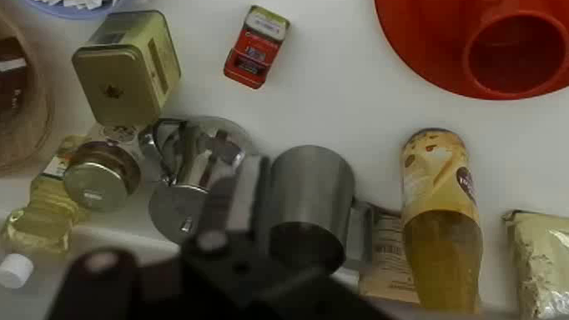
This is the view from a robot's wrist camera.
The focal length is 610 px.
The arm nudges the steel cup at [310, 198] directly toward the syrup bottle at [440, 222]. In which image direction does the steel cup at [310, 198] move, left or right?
Right.
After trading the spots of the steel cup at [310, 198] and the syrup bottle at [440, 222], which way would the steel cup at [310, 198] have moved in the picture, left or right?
Right.
